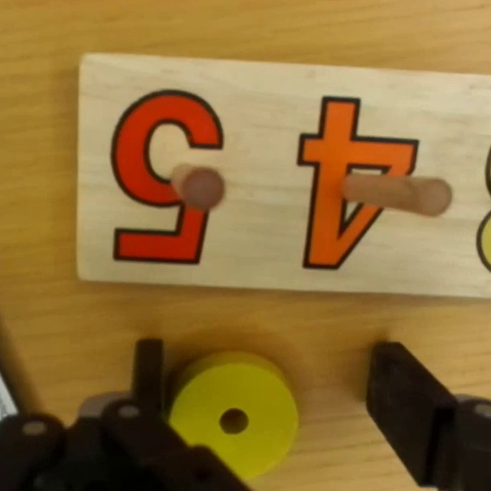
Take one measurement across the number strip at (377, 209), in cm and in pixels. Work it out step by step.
True span ≈ 5.3 cm
Edge pixels: (373, 293), (384, 70)
Apparent span = √((384 - 373)² + (293 - 70)²) = 223 px
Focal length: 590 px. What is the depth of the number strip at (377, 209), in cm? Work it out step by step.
Depth = focal length · true span / apparent span = 590 · 5.3 / 223 = 14.0 cm
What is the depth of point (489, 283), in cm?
15.1
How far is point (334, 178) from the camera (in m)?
0.143
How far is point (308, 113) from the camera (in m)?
0.139
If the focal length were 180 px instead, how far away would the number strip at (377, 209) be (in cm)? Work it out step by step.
Depth = focal length · true span / apparent span = 180 · 5.3 / 223 = 4.3 cm
